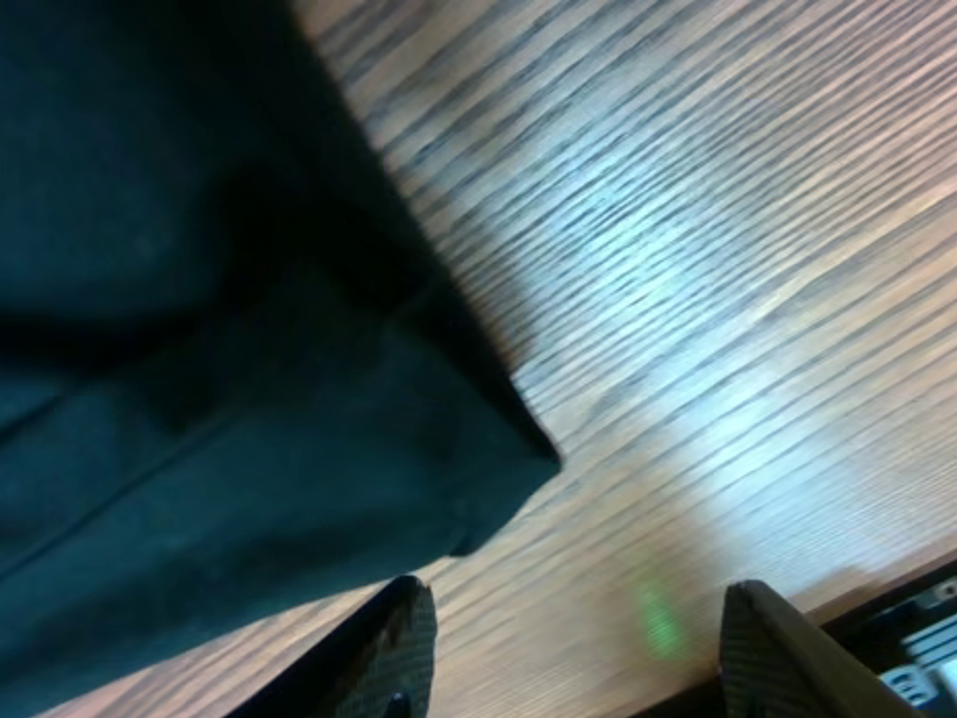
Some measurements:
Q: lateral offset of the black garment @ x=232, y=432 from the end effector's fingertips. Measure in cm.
7.0cm to the left
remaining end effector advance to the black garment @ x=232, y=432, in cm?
4.5cm
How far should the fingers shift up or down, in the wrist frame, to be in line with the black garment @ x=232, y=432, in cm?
0.3cm up
